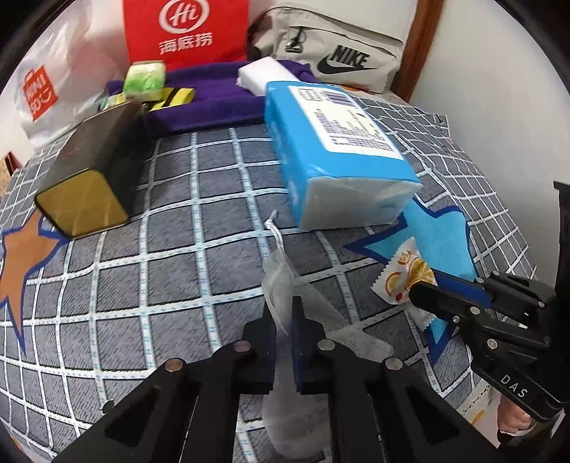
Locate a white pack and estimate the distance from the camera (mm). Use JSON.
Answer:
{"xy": [263, 72], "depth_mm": 209}

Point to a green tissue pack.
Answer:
[144, 76]

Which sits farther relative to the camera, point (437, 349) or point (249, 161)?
point (249, 161)

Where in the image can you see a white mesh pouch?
(281, 281)

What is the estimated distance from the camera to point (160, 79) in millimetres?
186

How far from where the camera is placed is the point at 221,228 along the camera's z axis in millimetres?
150

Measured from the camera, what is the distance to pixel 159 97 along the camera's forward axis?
0.198 metres

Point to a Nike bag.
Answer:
[341,53]

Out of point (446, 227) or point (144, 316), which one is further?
point (446, 227)

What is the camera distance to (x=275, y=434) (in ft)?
0.291

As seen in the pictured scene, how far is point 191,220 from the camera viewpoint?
0.150 metres

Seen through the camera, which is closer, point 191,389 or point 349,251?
point 191,389

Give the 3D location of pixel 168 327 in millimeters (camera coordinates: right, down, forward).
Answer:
(-67, 47, 111)

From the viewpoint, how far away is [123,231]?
0.138 m

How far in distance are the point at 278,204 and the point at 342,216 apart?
5.0cm

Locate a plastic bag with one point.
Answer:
(46, 89)

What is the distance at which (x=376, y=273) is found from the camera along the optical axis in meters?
0.143

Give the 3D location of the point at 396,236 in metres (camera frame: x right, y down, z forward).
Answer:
(0.094, -0.009, 0.162)

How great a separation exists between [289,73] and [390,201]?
21.2 cm

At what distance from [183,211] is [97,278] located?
8.5cm

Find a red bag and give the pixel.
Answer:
(185, 32)

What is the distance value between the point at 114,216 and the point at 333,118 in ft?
0.605

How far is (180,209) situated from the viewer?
0.154 meters
